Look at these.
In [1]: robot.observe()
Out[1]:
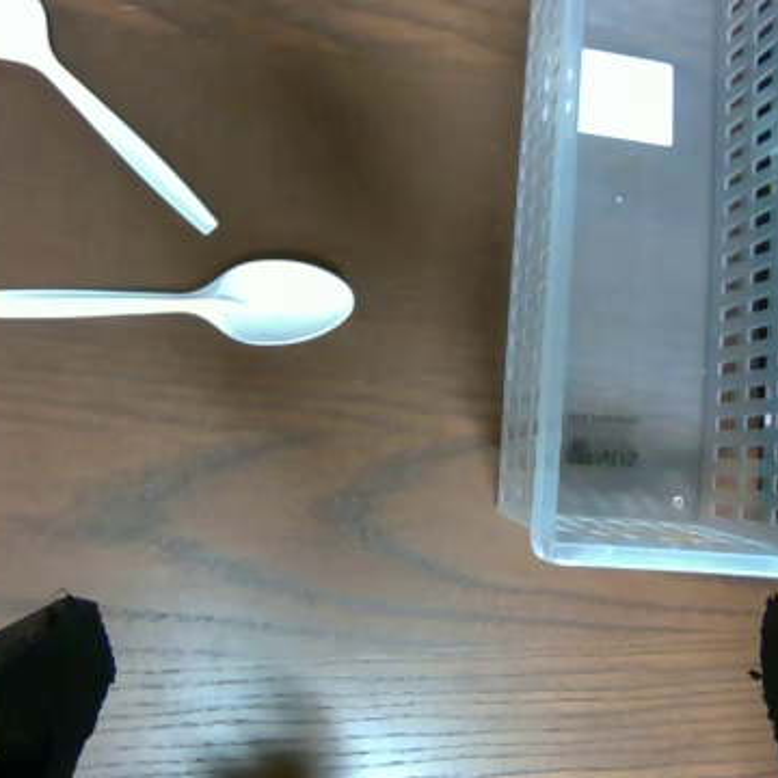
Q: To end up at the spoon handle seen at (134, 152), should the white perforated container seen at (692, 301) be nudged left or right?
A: left
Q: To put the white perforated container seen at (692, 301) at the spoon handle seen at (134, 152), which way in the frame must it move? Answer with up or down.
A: up
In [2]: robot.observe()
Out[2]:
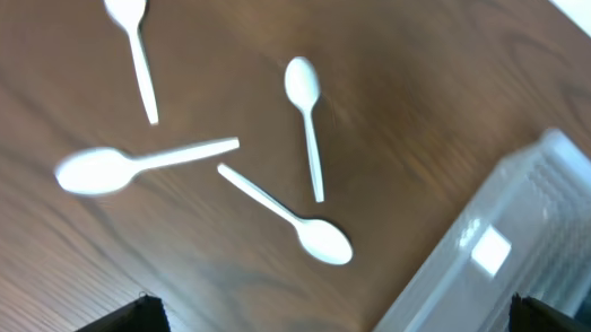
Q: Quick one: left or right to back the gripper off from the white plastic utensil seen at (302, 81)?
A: right
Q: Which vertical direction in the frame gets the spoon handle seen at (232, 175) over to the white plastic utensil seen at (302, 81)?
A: up
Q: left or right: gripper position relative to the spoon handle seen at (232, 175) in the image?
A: right
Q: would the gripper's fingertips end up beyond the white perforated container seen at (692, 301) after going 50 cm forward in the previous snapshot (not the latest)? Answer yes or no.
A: yes
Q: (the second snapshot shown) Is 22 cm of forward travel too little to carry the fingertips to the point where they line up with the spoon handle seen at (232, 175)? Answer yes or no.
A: yes
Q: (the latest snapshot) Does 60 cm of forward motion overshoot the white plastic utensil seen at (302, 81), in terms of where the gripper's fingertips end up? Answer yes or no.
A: yes
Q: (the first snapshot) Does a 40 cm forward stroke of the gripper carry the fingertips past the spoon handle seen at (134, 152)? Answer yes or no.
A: yes
